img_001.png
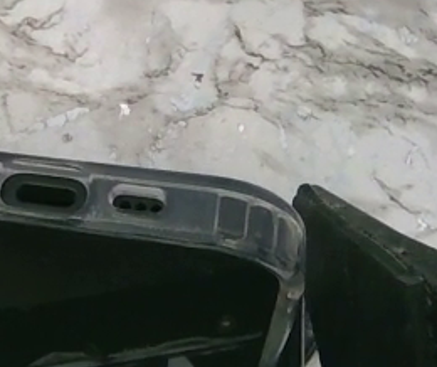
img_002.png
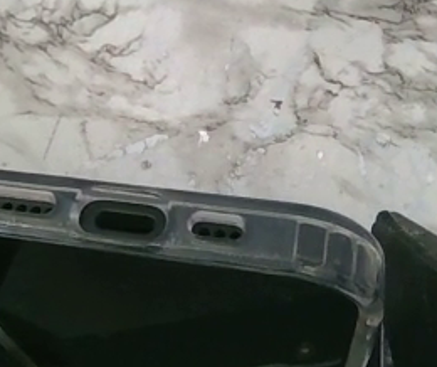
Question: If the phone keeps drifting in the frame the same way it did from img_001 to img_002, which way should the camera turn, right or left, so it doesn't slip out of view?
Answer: Right

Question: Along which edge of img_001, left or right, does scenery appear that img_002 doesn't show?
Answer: Right

